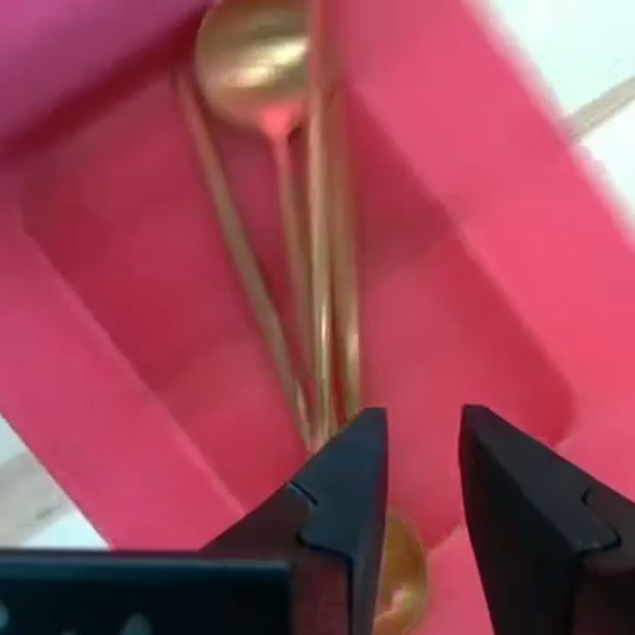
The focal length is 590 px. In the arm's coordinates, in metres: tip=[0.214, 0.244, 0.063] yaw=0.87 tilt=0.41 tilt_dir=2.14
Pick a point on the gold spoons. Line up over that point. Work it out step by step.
Gold spoons: pixel (292, 239)
Going straight down, the gripper lands at: (378, 402)
Gap right in the image ≈ -0.028 m
Gap up in the image ≈ 0.050 m
Image right, in the arm's axes = (cos(yaw), sin(yaw)) = (cos(0.87), sin(0.87)) = (0.645, 0.764)
Image up, in the arm's axes = (-sin(yaw), cos(yaw)) = (-0.764, 0.645)
Move = gap right · image right + gap up · image up = -0.028 · (0.645, 0.764) + 0.050 · (-0.764, 0.645) = (-0.056, 0.011) m
Target = tip + move = (0.214, 0.244) + (-0.056, 0.011) = (0.158, 0.255) m
Length of the move = √((-0.056)² + 0.011²) = 0.057 m
Lined up already (within 0.02 m)? 0.057 ≥ 0.02, so no
